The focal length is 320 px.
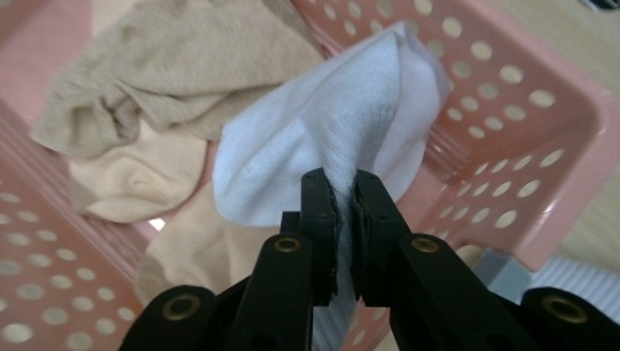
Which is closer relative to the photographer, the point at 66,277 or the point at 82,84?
the point at 66,277

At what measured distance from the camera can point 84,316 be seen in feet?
0.466

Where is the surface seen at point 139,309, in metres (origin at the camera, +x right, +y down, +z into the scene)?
(-0.092, 0.073, 0.171)

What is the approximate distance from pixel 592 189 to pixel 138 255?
0.214 meters

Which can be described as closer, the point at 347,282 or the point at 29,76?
the point at 347,282

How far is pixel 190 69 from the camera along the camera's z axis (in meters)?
0.170

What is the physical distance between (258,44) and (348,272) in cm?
13.5

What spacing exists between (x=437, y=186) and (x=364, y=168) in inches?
3.29

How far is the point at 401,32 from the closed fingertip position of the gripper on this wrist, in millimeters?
75

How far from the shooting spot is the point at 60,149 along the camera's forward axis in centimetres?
18.2

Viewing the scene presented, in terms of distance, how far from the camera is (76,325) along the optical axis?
5.36 inches

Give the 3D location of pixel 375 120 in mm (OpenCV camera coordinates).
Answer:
(23, -19, 113)

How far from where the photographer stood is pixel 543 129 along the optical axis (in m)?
0.132

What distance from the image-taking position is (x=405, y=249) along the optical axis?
6.9cm

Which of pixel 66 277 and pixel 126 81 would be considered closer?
pixel 66 277

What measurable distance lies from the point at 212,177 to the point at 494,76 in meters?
0.141

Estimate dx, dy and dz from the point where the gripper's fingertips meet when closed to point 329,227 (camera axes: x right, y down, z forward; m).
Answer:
(-0.004, 0.006, -0.035)

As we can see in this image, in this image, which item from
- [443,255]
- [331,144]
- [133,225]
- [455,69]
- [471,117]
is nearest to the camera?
[443,255]

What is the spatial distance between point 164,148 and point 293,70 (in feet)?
0.285

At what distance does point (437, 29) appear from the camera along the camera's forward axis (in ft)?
0.436

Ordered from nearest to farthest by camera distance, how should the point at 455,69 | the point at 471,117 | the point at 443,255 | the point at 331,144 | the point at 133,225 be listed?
the point at 443,255
the point at 331,144
the point at 455,69
the point at 471,117
the point at 133,225

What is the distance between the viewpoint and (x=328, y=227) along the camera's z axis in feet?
0.254

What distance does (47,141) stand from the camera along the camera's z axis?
18.2cm

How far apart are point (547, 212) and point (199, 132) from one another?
16.8 cm

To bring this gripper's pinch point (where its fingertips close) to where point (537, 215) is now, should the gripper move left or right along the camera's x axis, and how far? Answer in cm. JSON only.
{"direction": "right", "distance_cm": 6.8}

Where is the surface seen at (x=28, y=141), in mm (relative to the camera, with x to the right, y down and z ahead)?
(-172, -21, 193)

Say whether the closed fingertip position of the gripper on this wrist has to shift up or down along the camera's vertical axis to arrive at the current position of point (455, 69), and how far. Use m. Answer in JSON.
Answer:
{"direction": "up", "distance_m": 0.054}
